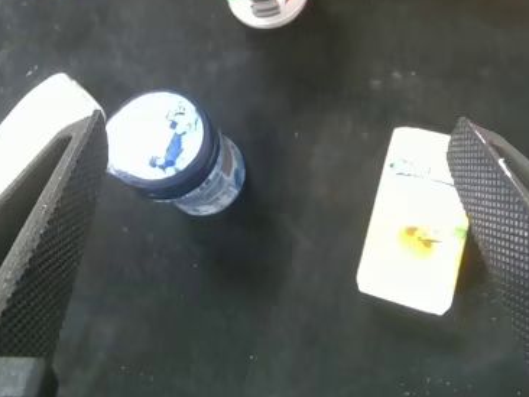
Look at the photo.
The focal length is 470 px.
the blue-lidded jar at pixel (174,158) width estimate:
45mm
